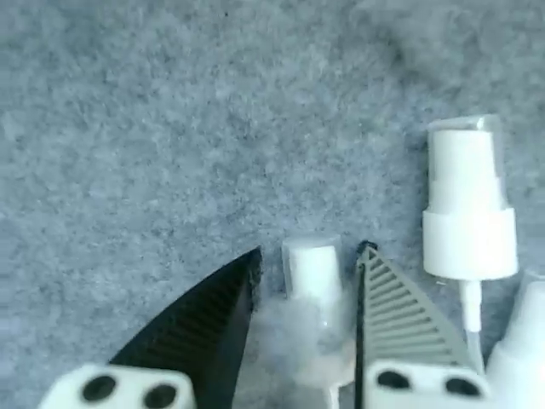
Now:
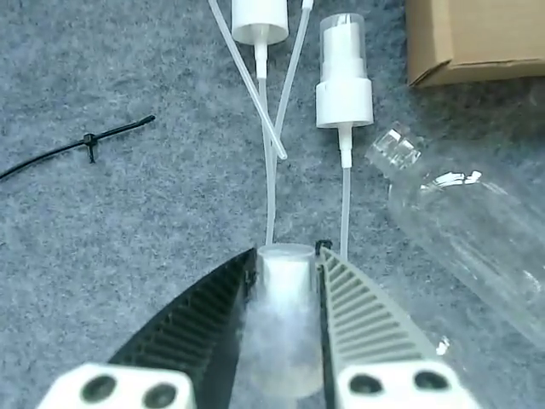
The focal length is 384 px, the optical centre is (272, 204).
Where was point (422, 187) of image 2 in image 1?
out of view
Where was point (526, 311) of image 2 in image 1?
out of view
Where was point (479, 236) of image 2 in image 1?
out of view
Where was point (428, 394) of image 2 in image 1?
on the gripper
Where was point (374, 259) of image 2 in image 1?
out of view
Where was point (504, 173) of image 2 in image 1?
out of view
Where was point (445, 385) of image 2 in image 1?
on the gripper
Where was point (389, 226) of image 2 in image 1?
out of view
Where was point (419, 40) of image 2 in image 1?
out of view
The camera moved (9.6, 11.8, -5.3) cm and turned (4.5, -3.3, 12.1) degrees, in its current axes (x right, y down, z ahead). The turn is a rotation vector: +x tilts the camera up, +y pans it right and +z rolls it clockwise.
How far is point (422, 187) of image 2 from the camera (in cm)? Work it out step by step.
Match in image 1: out of view, so can't triangulate
Depth ≈ 16.7 cm
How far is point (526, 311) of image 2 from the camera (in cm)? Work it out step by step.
Match in image 1: out of view, so can't triangulate
Depth ≈ 16.9 cm
